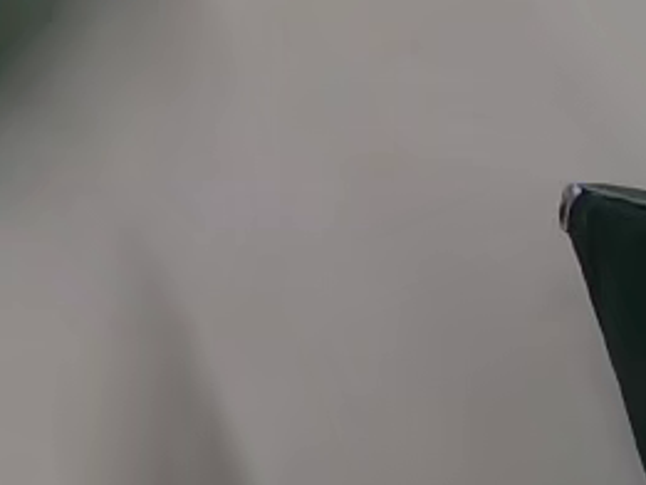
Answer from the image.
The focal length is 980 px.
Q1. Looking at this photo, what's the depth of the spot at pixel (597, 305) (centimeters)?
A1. About 10.3 centimeters from the camera.

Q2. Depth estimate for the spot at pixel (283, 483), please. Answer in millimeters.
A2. The depth is 147 millimeters.

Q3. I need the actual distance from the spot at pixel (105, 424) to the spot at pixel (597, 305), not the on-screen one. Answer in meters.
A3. roughly 0.079 meters

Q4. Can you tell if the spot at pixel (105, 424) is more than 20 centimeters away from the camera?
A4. no

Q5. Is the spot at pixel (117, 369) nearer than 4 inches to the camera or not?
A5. no

